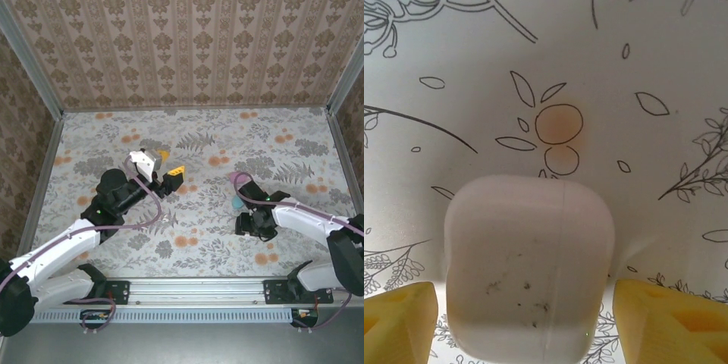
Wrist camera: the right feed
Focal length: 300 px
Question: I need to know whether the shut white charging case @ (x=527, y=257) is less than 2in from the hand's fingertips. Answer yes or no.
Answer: Yes.

